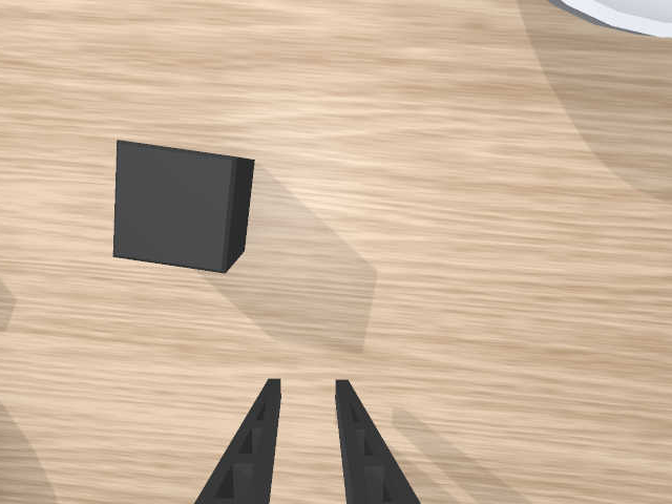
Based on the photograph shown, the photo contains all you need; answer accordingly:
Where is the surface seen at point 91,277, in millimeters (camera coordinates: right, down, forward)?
(-92, 10, 134)

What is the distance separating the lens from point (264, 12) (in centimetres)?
11.9

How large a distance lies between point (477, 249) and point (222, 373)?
10.7cm

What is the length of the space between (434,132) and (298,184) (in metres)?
0.05

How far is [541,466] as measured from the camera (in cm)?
16.1

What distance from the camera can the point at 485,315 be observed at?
145 millimetres

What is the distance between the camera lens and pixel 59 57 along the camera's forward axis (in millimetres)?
117

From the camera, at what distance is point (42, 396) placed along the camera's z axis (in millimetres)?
143

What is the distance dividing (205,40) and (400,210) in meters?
0.09

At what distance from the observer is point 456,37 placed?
4.90 inches

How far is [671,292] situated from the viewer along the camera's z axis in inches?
5.80

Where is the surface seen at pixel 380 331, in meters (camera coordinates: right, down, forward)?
(0.016, 0.030, 0.145)

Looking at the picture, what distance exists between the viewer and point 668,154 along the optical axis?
13.7cm

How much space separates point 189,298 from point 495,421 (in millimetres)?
128
